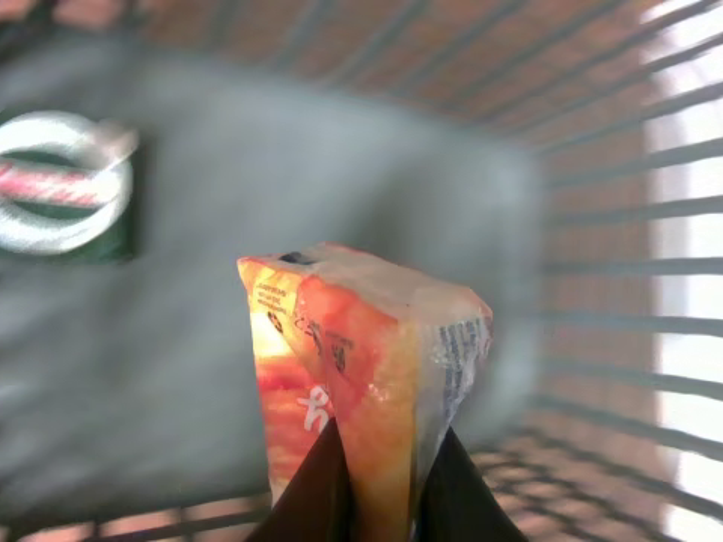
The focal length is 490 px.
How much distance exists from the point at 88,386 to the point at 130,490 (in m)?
0.058

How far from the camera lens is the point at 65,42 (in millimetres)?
238

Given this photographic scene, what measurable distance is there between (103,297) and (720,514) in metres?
0.355

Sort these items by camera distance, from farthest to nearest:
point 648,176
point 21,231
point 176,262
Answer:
point 648,176
point 176,262
point 21,231

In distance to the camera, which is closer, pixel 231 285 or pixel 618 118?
pixel 231 285

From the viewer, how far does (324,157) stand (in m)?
0.308

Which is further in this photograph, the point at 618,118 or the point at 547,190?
the point at 547,190

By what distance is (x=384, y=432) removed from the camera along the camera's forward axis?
7.2 cm

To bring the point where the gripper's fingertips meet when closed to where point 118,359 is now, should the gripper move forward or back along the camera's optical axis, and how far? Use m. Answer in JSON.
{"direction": "forward", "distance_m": 0.154}

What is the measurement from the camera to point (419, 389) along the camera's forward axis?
7.2 centimetres

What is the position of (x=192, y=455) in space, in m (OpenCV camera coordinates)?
(-0.091, 0.099, 0.264)

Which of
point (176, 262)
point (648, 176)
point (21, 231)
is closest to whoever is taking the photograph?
point (21, 231)

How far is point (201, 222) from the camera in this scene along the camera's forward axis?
10.64 inches

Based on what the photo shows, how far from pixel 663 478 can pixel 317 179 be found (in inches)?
11.10

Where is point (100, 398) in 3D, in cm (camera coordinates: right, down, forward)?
(-12.9, 6.3, 24.5)

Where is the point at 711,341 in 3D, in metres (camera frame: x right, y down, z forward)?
(0.206, 0.041, 0.278)

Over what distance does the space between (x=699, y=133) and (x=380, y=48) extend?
0.195 metres

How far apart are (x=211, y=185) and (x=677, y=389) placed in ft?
0.994

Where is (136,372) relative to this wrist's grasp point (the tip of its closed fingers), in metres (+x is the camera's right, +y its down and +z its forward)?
(-0.117, 0.018, 0.158)

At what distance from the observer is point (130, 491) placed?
0.825 ft

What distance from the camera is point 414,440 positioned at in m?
0.071

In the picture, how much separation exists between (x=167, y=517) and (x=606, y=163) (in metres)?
0.350

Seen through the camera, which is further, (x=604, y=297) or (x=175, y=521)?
(x=604, y=297)

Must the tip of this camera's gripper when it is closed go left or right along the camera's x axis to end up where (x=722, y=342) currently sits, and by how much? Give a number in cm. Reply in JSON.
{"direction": "right", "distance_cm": 20.6}

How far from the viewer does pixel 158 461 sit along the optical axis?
257mm

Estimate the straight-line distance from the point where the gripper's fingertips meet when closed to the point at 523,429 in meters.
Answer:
0.307

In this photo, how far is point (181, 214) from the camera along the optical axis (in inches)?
10.46
